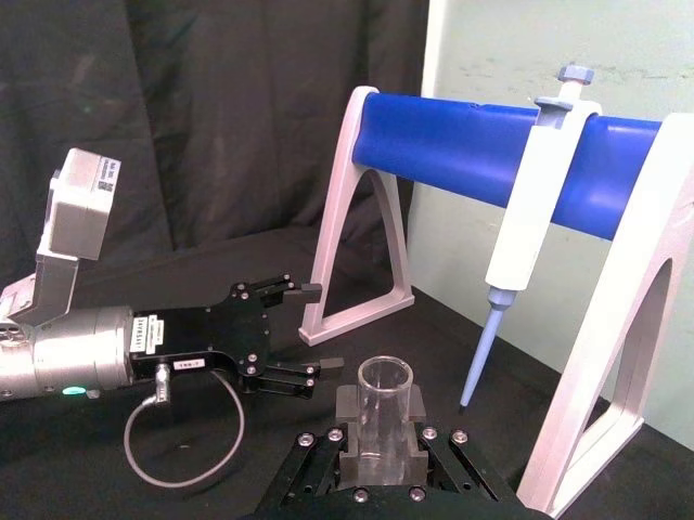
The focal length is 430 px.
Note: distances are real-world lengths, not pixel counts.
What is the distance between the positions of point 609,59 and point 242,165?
577 mm

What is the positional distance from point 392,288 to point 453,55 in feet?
1.60

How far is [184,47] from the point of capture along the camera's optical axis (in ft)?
2.00

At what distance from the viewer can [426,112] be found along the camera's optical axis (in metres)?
0.36

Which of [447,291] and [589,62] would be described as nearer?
[589,62]

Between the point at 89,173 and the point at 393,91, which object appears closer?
the point at 89,173

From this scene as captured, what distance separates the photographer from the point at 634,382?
0.35 metres

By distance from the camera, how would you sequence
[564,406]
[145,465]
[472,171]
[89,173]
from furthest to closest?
1. [145,465]
2. [472,171]
3. [564,406]
4. [89,173]

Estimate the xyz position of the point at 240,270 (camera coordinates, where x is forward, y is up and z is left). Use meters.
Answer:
(0.667, -0.015, 0.165)

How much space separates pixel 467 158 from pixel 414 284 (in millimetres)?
756

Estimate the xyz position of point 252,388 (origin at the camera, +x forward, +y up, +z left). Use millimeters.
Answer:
(311, -93, 68)

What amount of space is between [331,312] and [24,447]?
0.34m

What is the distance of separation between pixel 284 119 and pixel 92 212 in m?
0.57

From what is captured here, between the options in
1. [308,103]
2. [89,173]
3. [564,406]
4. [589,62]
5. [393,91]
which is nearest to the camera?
[89,173]

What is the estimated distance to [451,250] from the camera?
939 millimetres

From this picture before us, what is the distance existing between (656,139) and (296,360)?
0.38 metres

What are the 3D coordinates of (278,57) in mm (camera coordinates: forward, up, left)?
(678, 325, 108)

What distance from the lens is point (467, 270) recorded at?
3.004ft

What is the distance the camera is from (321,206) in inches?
33.02

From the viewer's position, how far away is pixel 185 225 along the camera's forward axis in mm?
718

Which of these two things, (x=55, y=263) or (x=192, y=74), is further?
(x=192, y=74)

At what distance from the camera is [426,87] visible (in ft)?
2.84

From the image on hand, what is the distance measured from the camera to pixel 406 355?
48.9cm
